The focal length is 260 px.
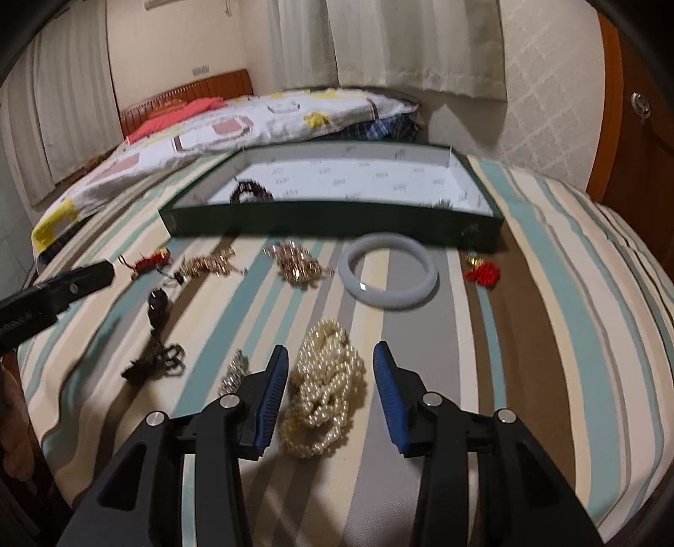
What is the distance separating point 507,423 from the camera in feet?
0.19

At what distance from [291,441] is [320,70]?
1.54m

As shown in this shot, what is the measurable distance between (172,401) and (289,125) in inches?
32.17

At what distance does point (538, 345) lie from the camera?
12.2 centimetres

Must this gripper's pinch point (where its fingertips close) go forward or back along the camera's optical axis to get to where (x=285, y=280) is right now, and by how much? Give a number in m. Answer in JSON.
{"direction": "forward", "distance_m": 0.053}

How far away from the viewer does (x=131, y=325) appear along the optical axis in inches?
6.39

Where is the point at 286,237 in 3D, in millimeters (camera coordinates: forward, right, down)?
(221, -37, -44)

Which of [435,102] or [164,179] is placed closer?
[164,179]

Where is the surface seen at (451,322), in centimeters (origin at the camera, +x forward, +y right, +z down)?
(14.6, 7.6, 2.1)

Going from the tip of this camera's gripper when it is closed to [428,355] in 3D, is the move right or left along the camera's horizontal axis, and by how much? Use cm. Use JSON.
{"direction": "right", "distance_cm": 5.4}

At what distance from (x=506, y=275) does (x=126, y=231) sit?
0.46 metres

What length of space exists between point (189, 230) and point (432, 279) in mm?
235

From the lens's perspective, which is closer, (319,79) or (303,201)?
(303,201)

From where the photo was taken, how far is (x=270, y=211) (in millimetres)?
208

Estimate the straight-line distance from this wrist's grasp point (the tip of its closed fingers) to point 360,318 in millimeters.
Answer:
36

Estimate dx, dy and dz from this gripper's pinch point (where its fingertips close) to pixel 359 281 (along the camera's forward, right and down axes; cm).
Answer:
(3.5, 1.8, -4.1)

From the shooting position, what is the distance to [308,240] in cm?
21.4

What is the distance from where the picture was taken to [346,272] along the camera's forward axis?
0.17m

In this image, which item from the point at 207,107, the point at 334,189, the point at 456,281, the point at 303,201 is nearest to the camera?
the point at 456,281

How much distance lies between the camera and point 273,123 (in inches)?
27.22

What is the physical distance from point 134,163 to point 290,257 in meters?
0.73

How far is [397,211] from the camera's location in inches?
7.22

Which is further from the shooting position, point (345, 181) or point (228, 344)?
point (345, 181)

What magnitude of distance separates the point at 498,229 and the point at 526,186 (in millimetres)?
231

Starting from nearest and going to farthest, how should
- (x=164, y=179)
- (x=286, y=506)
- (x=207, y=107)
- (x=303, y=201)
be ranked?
(x=286, y=506)
(x=303, y=201)
(x=164, y=179)
(x=207, y=107)

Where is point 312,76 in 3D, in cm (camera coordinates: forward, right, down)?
(104.9, -9.1, -115.1)

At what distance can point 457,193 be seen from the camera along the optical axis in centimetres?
26.4
